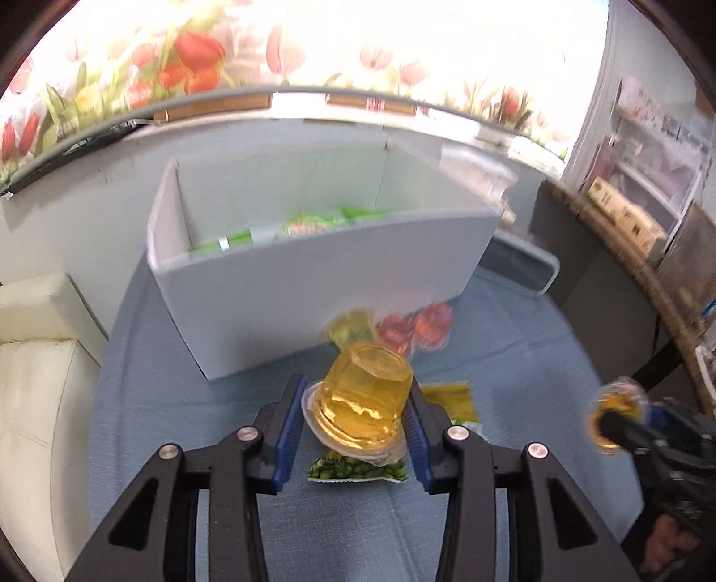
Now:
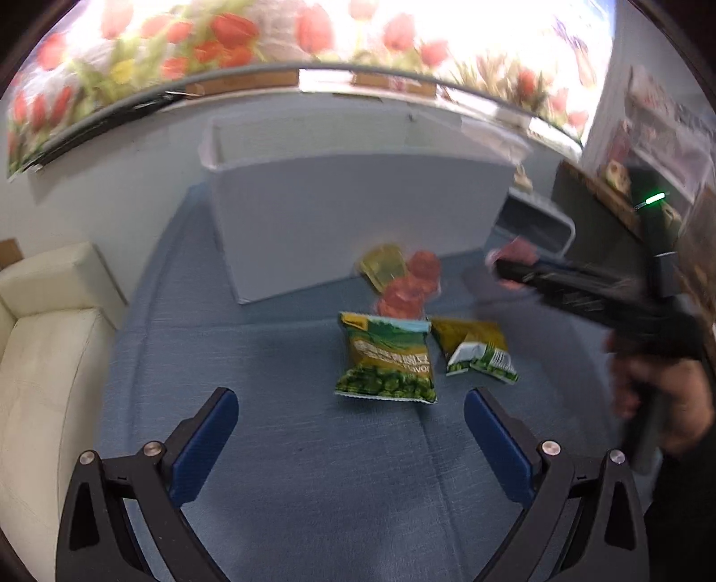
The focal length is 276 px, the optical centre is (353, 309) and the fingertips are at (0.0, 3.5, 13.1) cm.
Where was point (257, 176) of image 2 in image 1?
[208, 269]
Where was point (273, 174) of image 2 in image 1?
[226, 265]
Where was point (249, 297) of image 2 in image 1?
[216, 375]
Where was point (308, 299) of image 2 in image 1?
[276, 374]
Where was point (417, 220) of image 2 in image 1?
[389, 284]
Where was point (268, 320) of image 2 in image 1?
[237, 399]
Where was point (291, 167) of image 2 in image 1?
[245, 255]
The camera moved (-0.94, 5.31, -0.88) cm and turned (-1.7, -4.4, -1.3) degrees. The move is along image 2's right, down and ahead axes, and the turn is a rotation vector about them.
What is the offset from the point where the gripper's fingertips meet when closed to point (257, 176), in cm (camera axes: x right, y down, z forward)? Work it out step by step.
In image 1: (208, 269)
Lens distortion: too large to triangulate
Estimated depth ≈ 14.2 cm
Right of the camera ≈ -5.7 cm
Down from the camera ≈ -7.8 cm
From the fingertips = (right, down, depth) - fingertips = (-5.7, -7.8, 14.2) - (0.0, 3.5, 13.1) = (-5.7, -11.3, 1.1) cm
Would closing now pinch that exact spot? no
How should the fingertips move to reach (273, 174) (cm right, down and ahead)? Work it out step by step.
In image 1: (226, 265)
Lens distortion: too large to triangulate
Estimated depth ≈ 14.6 cm
Right of the camera ≈ -4.8 cm
Down from the camera ≈ -8.1 cm
From the fingertips = (right, down, depth) - fingertips = (-4.8, -8.1, 14.6) - (0.0, 3.5, 13.1) = (-4.8, -11.6, 1.5) cm
Would closing now pinch that exact spot? no
